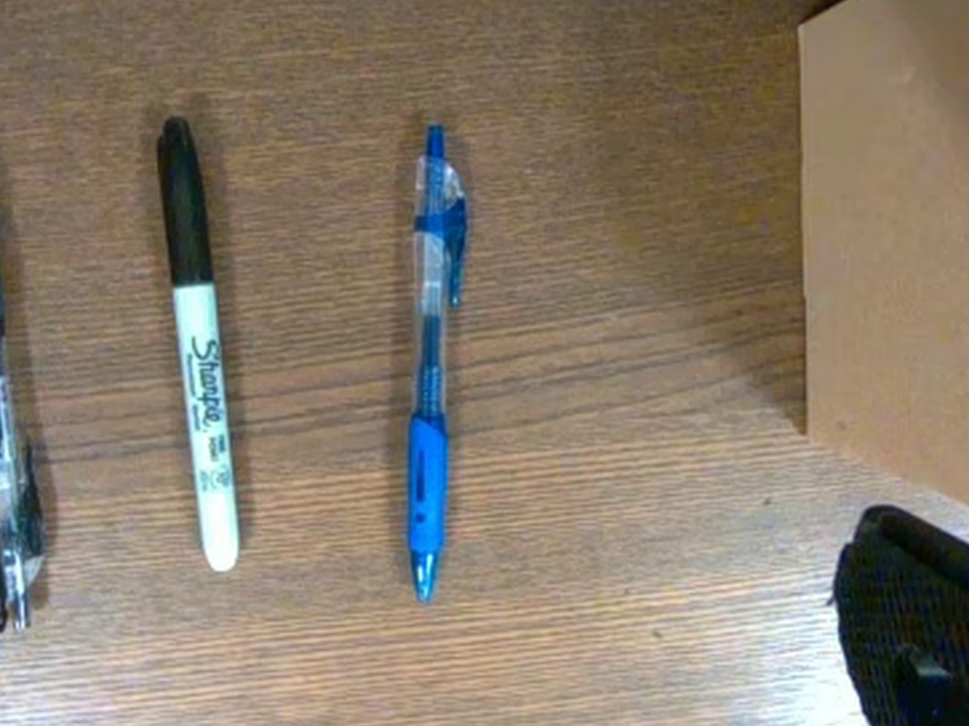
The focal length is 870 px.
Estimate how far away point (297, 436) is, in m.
0.269
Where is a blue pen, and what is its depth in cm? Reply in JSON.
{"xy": [441, 222], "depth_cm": 26.5}
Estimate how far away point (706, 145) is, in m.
0.277
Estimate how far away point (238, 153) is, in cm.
27.0
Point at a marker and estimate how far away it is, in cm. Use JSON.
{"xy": [180, 169], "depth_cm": 26.0}
